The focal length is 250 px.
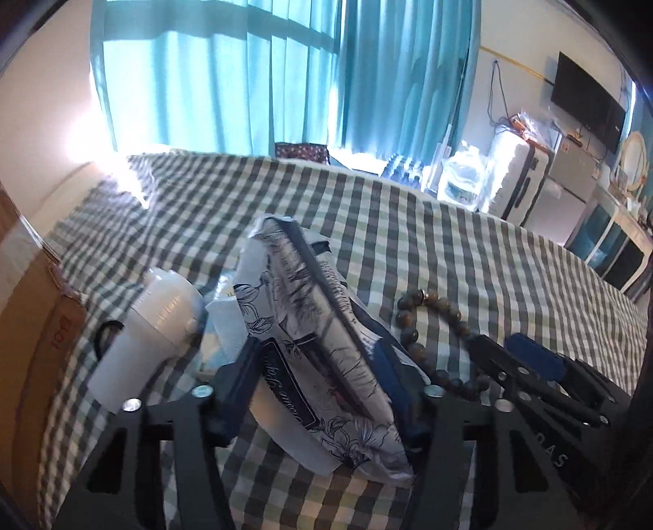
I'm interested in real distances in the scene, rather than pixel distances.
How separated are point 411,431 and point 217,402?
0.198 feet

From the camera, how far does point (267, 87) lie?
0.83 meters

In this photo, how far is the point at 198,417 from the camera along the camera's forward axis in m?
0.06

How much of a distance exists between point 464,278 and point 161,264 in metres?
0.25

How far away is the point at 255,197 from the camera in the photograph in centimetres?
22.7

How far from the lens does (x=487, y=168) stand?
44.93 inches

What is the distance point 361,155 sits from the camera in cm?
169.9

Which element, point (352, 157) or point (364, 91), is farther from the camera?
point (352, 157)

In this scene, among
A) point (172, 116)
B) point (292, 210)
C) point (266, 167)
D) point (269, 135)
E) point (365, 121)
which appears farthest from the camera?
point (365, 121)

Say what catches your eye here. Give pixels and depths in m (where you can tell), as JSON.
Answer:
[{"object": "cardboard box", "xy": [36, 334]}, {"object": "white plastic bottle", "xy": [147, 338], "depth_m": 0.114}, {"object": "white floral-printed tissue pack", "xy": [309, 334], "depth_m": 0.085}]

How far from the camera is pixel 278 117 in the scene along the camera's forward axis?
1.08 m

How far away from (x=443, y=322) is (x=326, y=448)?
114mm

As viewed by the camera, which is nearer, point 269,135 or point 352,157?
point 269,135

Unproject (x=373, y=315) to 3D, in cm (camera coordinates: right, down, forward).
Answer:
(3.5, 2.3, 15.6)

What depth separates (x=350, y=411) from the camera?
85 millimetres

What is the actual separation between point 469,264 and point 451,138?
1.64m

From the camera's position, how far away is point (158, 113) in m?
0.51

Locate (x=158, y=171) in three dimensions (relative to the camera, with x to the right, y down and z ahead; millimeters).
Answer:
(-210, -142, 259)
